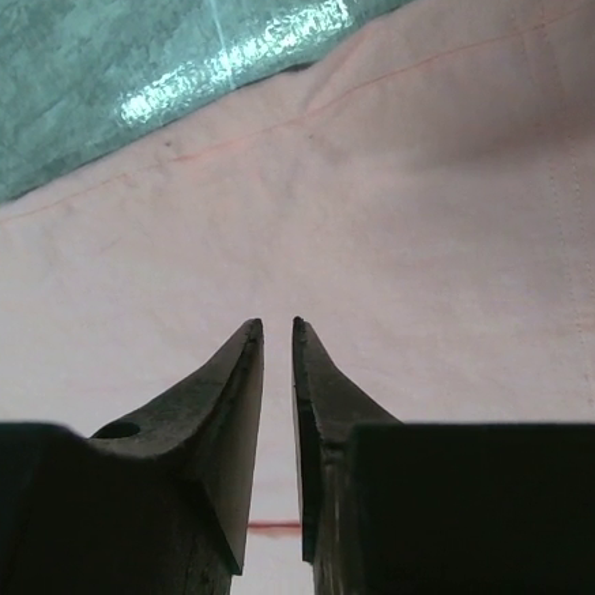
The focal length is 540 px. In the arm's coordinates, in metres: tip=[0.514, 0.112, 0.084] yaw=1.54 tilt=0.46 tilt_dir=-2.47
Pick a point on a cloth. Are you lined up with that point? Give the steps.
Cloth: pixel (428, 194)
Spot straight below the gripper: (335, 231)
Error right in the picture ~ 0.032 m
Error up in the picture ~ 0.019 m
Picture right, in the arm's axes = (cos(yaw), sin(yaw)) = (cos(1.54), sin(1.54)) = (0.031, 1.000)
Picture up, in the arm's axes = (-sin(yaw), cos(yaw)) = (-1.000, 0.031)
Move = error right * picture right + error up * picture up = 0.032 * (0.031, 1.000) + 0.019 * (-1.000, 0.031) = (-0.018, 0.033) m
Target = tip + move = (0.514, 0.112) + (-0.018, 0.033) = (0.496, 0.145) m
Length of the move = sqrt((-0.018)**2 + 0.033**2) = 0.038 m
Lined up (within 0.02 m)? 0.038 >= 0.02, so no
